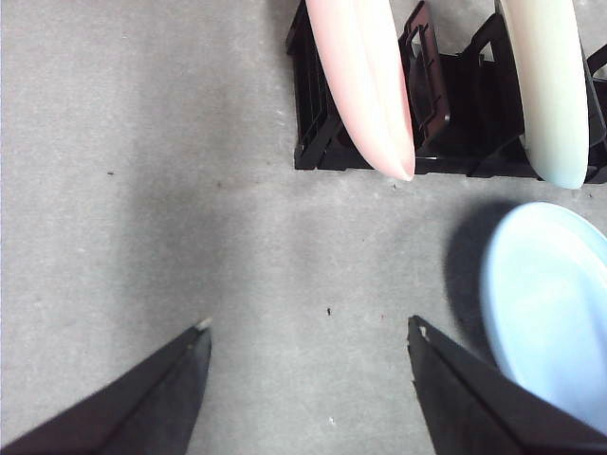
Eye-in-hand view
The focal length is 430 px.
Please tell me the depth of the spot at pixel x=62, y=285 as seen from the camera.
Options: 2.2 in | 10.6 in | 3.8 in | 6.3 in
10.6 in
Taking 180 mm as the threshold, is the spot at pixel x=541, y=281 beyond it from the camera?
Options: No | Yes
Yes
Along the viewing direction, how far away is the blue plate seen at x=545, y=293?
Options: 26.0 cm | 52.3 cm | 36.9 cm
36.9 cm
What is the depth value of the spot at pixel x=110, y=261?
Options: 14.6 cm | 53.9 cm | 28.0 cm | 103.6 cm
28.0 cm
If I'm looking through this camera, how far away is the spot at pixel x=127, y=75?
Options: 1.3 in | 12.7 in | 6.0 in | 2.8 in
12.7 in
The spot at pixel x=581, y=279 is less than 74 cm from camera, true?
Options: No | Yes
Yes
